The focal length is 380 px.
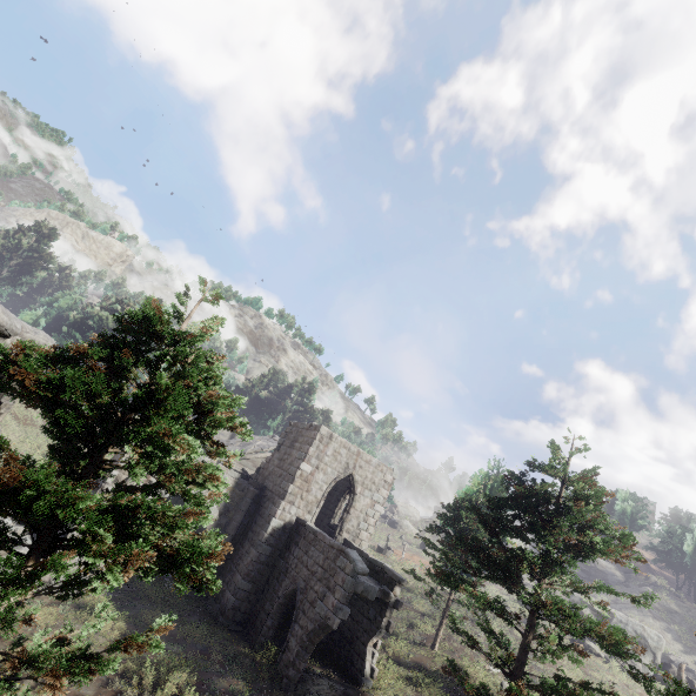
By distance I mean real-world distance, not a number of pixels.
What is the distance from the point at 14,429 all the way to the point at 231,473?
17015 mm

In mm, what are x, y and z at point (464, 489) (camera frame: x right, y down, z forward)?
(9896, 12069, 31576)

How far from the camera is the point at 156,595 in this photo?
54.7ft

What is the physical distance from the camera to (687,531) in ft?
197

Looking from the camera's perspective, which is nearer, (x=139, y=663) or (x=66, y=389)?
(x=66, y=389)

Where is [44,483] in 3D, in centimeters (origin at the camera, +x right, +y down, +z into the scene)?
(-404, 183, 509)

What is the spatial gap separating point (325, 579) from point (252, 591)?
5.01 meters

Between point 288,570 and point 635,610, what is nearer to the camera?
point 288,570

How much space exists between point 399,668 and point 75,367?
19.4 m

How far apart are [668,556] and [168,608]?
3051 inches

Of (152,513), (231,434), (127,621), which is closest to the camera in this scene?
(152,513)

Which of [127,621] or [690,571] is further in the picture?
[690,571]

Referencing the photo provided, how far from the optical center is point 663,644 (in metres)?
32.7

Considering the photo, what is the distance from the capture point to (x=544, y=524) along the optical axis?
11.9m

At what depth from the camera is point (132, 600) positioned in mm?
16304

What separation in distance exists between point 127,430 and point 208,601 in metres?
16.5

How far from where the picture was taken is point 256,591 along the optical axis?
700 inches

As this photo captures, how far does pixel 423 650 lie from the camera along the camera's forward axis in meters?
19.3

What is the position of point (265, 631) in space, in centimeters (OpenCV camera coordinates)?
(-348, 1202, 1593)

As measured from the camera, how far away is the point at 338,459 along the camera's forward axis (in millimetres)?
20669

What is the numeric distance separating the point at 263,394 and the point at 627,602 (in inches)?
2249

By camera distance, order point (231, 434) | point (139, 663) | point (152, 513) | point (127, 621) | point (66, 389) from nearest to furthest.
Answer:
point (152, 513), point (66, 389), point (139, 663), point (127, 621), point (231, 434)

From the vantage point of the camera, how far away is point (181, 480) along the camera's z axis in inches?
289
